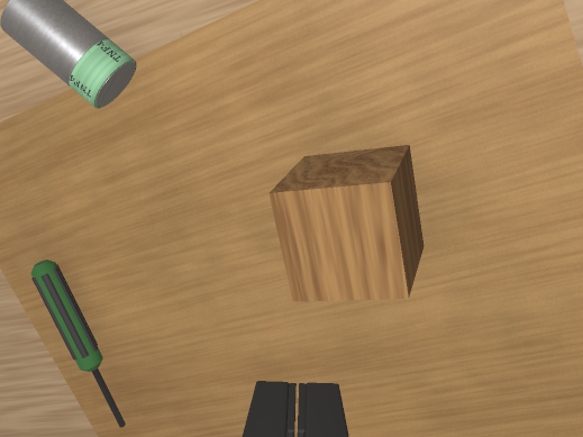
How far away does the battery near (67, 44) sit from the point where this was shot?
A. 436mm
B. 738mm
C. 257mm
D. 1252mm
C.
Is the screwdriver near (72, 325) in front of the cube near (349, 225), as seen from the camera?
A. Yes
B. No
B.
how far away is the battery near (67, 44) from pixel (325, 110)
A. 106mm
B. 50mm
A.
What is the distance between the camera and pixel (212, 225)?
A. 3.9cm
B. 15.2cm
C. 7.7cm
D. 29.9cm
D.
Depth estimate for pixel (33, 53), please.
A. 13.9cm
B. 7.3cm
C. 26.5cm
C.
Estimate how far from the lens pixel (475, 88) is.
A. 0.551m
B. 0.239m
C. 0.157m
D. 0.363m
B.
